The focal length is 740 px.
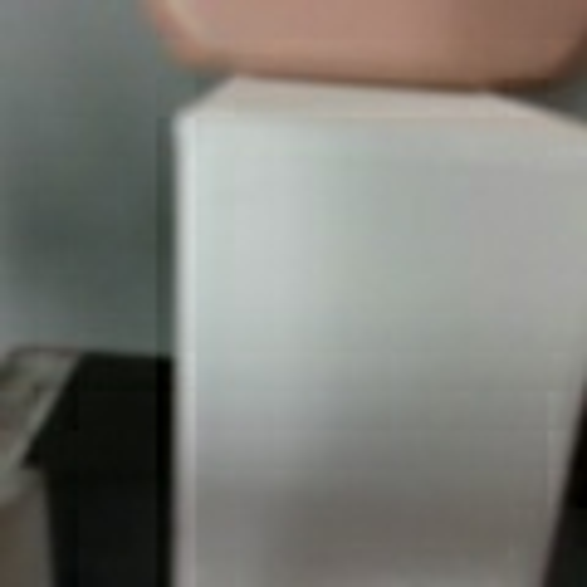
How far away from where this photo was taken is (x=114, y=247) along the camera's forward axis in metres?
0.132

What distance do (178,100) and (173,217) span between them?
0.020m

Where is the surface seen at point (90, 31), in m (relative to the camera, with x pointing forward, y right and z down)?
(0.121, -0.036, -0.046)

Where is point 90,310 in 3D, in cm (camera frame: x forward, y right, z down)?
(13.7, -4.2, -0.1)

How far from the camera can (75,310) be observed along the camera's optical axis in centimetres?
13.7

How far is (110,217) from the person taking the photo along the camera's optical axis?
0.131m

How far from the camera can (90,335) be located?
0.139m

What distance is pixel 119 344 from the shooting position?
139mm

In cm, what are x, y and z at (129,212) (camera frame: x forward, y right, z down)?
(13.0, -3.3, -1.8)

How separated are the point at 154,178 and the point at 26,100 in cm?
2.4

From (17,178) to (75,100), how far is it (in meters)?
0.017

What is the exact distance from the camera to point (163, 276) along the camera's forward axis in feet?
0.440

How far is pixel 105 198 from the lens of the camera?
0.129m

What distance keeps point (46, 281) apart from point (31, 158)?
0.072 feet

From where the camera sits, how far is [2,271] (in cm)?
13.5

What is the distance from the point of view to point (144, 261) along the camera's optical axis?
13.3cm

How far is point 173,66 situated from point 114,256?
0.035 m

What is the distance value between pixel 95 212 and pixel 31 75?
24 mm
